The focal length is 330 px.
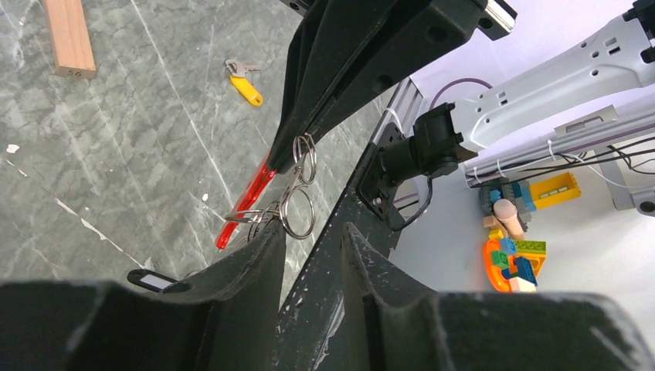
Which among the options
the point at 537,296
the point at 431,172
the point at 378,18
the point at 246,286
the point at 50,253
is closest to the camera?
the point at 537,296

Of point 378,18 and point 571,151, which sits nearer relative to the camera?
point 378,18

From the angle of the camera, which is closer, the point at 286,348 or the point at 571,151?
the point at 286,348

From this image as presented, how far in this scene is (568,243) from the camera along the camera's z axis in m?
1.049

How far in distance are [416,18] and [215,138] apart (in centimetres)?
27.6

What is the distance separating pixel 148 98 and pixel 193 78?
0.193 ft

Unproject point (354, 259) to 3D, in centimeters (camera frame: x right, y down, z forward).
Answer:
(0.8, 2.1, 9.7)

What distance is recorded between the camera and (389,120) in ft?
2.057

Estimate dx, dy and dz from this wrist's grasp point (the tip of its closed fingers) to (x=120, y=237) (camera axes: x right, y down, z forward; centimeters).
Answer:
(-15.8, 2.2, 11.4)

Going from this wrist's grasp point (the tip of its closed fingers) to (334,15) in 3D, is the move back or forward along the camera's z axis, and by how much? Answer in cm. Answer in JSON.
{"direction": "back", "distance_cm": 1.9}

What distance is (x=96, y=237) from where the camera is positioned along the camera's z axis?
0.829ft

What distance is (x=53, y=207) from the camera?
9.40 inches

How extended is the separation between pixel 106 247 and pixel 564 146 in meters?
0.805

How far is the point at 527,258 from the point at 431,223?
34.1cm

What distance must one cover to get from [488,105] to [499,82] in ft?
1.088

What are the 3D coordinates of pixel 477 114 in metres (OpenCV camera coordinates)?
(0.189, -0.091, 0.416)

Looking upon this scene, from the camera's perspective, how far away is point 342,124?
51.9 cm

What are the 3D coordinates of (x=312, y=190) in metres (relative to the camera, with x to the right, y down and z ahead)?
(-0.018, 0.004, 0.431)

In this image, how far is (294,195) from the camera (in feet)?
1.335

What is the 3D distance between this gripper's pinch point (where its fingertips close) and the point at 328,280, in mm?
270

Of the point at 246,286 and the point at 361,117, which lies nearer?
the point at 246,286

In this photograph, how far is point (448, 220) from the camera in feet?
2.204

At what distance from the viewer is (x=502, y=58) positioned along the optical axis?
649 millimetres

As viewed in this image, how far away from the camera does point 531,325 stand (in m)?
0.032

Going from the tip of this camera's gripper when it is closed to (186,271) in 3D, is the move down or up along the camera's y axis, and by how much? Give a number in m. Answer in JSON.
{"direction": "down", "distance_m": 0.056}

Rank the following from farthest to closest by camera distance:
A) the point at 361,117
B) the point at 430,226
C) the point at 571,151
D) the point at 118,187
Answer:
the point at 571,151 → the point at 430,226 → the point at 361,117 → the point at 118,187

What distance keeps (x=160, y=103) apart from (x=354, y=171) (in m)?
0.282
